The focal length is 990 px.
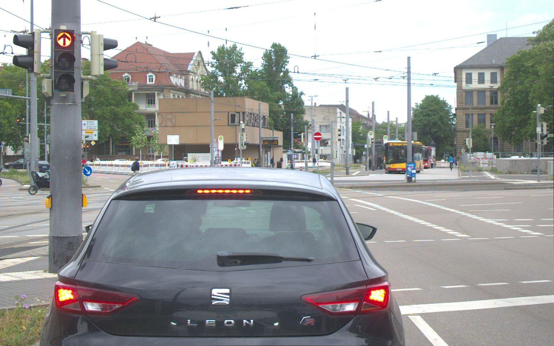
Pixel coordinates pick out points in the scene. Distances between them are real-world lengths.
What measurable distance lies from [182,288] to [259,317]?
35 cm

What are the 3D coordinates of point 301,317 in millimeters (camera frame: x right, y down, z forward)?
(111, 626, 4198)

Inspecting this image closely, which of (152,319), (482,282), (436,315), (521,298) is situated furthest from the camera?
(482,282)

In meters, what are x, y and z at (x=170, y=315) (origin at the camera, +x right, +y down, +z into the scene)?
(-0.44, 0.61, 4.17)

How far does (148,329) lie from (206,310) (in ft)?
0.87

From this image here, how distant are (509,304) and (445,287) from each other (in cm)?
144

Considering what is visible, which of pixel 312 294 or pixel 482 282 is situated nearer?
pixel 312 294

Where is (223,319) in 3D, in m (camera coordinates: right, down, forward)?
(-0.22, 0.64, 4.23)

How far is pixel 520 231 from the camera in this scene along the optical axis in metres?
22.1

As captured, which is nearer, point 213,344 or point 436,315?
point 213,344

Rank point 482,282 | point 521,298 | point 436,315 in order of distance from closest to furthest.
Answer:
point 436,315
point 521,298
point 482,282

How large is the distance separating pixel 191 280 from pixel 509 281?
30.5ft

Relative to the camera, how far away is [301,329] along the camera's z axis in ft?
14.0

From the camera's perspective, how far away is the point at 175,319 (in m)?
4.16

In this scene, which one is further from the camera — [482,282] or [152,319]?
[482,282]

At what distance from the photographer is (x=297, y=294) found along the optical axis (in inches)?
169

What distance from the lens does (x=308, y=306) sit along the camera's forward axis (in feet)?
13.9

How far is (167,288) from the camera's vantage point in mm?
4226

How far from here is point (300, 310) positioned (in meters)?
4.21

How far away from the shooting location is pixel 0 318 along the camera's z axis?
8906 mm

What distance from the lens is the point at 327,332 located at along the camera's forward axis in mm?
4237

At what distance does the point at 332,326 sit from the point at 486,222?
2115 cm

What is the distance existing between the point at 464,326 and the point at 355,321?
17.1 feet
